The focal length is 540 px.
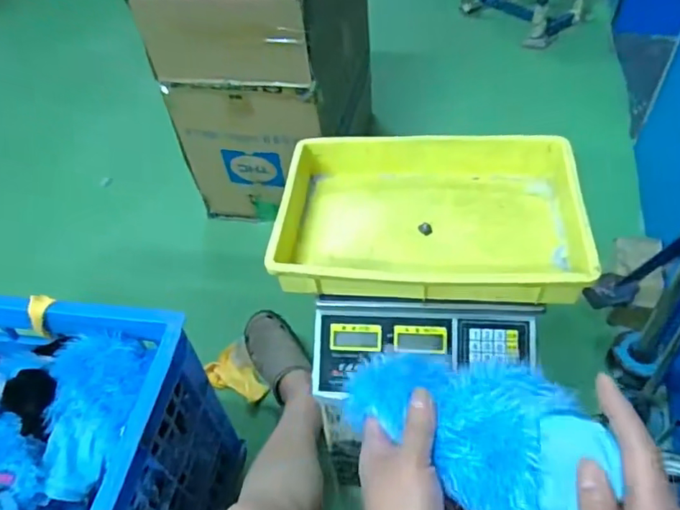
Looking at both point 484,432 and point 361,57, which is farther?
point 361,57

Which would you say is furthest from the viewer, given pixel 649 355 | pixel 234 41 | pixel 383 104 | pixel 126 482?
pixel 383 104

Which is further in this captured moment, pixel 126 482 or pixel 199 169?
pixel 199 169

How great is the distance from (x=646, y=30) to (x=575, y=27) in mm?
247

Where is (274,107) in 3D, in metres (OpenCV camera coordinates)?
(-0.145, -0.325, 1.189)

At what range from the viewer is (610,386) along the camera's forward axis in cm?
32.8

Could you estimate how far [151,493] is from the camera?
2.370 ft

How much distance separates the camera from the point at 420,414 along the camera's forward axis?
0.408 meters

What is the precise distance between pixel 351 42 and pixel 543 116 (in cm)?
92.0

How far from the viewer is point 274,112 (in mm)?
1196

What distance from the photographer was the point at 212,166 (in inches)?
53.26

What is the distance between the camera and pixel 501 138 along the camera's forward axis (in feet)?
2.439

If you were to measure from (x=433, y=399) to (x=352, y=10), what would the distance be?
1142mm

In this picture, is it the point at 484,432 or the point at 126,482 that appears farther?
the point at 126,482

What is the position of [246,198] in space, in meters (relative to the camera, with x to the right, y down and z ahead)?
(-0.243, -0.146, 1.397)

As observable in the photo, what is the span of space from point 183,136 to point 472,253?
0.871 metres

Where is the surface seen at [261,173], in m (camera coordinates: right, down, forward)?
(-0.189, -0.196, 1.297)

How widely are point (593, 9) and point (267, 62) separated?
52.95 inches

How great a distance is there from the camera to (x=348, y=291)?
0.632 m

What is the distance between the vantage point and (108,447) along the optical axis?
0.632m

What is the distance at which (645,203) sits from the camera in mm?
1356

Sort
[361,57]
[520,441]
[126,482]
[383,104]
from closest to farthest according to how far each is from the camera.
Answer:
1. [520,441]
2. [126,482]
3. [361,57]
4. [383,104]

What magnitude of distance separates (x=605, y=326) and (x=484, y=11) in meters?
1.483
